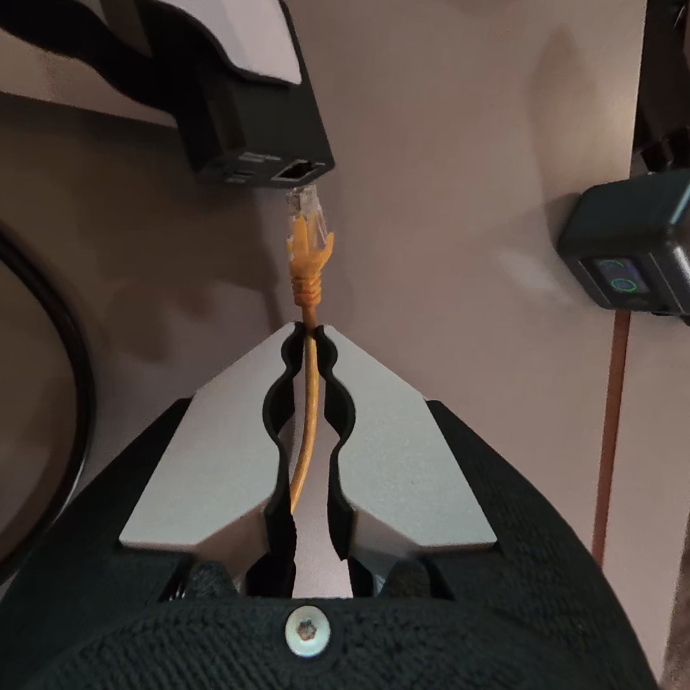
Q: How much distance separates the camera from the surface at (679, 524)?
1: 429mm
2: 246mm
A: 1
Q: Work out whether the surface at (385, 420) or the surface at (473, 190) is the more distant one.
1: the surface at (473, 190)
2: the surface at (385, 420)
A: 1
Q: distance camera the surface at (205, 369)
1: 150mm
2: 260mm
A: 1
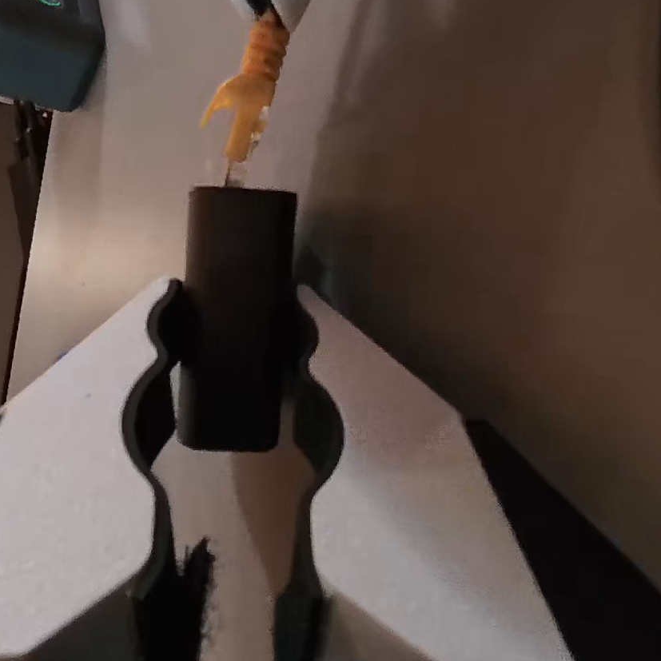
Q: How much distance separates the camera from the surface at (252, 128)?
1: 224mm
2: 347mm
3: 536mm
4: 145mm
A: 4
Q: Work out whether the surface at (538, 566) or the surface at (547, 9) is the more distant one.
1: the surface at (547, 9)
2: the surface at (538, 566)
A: 1
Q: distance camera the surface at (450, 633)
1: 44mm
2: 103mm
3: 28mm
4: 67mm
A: 4
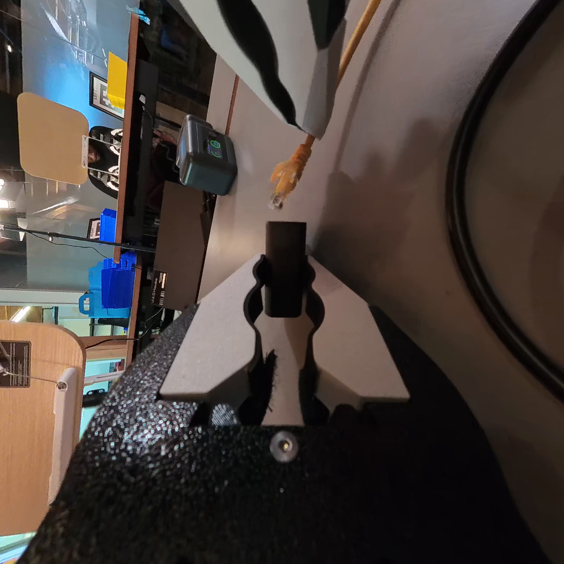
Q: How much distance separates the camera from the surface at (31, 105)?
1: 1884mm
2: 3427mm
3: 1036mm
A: 3
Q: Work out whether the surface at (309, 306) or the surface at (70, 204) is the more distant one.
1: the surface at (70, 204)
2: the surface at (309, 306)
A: 1
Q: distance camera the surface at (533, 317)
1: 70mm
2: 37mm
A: 1
